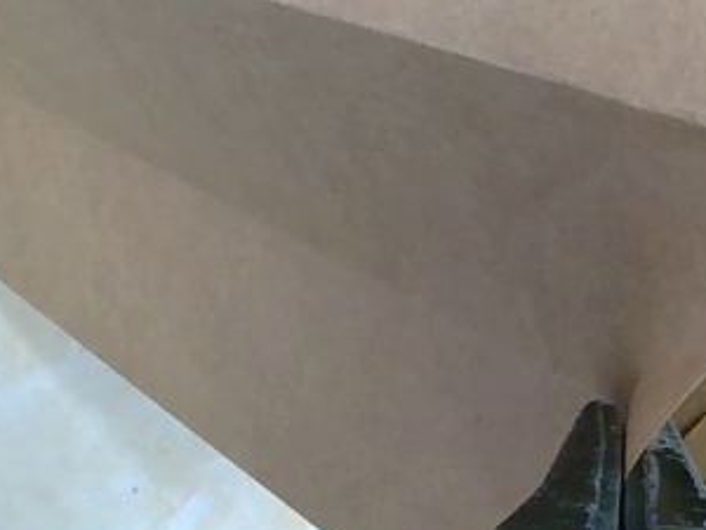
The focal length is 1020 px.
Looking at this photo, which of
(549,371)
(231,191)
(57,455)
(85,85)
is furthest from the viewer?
(57,455)

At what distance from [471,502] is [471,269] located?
0.153 ft

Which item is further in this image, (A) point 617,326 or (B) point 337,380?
(B) point 337,380

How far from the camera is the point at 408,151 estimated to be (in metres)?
0.13

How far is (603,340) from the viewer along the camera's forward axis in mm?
118

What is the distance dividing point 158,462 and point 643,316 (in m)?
0.28

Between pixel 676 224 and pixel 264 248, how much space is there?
0.08 metres

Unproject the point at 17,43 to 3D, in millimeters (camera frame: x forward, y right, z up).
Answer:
(204, -57, 39)

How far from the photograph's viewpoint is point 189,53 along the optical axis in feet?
0.51

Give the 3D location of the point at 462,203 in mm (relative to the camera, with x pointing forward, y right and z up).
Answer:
(124, 13, 7)

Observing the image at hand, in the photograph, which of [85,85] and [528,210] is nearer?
[528,210]

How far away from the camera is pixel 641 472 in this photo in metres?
0.11

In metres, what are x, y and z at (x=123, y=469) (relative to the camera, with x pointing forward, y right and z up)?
(0.362, -0.072, -0.068)

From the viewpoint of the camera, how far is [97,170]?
206 millimetres

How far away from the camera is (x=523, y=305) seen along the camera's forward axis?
126mm

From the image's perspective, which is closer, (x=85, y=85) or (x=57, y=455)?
(x=85, y=85)

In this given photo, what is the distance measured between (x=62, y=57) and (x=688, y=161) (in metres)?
0.13

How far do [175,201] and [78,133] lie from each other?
3.0 centimetres

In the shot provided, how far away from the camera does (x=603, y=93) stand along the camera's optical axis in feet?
0.33

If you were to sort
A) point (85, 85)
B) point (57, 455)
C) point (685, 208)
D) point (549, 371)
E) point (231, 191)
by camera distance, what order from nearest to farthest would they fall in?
point (685, 208) < point (549, 371) < point (231, 191) < point (85, 85) < point (57, 455)

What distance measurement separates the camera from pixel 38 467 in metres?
0.36

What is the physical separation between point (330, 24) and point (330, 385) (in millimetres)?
68

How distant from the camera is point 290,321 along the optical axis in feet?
0.57
